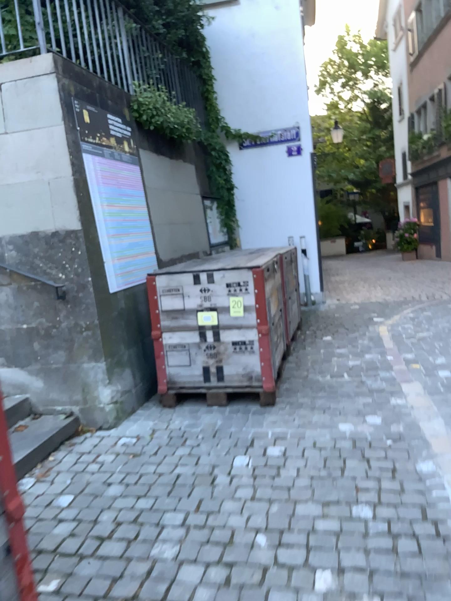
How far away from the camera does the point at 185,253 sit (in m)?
4.89

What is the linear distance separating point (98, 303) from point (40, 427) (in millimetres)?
845

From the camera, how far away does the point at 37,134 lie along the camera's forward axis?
3154 mm

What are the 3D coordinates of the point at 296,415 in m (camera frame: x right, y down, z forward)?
(0.46, 0.77, 3.19)

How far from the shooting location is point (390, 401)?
3275 millimetres

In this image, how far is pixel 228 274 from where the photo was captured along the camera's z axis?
335cm

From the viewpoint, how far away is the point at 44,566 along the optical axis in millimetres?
1955

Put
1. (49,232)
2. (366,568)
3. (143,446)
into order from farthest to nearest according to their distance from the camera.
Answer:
(49,232) → (143,446) → (366,568)

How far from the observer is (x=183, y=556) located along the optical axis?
192 centimetres

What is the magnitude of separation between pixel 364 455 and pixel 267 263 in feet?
4.82

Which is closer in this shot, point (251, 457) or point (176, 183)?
point (251, 457)

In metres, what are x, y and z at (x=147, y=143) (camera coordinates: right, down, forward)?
(-0.70, -1.38, 4.60)

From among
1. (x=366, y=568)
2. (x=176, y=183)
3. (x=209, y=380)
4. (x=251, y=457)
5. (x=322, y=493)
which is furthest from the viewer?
(x=176, y=183)

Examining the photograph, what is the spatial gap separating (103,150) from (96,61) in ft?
2.95

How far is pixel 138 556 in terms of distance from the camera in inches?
76.6

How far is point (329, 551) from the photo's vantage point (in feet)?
6.16

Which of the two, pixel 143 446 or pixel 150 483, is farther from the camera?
pixel 143 446

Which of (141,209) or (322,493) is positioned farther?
(141,209)

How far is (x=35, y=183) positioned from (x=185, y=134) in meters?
2.15

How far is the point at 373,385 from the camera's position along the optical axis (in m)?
3.62

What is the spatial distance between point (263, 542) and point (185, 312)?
173cm

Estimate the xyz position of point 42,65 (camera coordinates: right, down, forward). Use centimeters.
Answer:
(-114, -142, 313)

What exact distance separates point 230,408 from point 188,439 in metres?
0.52
